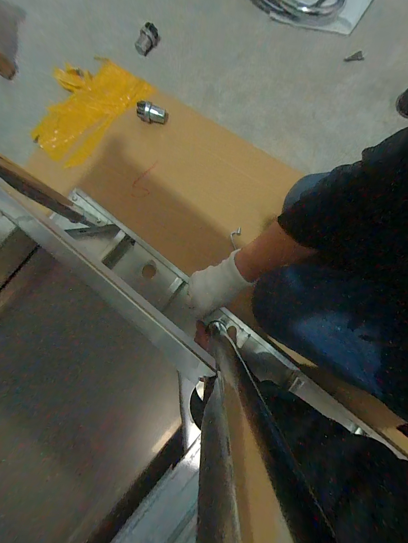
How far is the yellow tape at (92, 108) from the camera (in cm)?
59.1
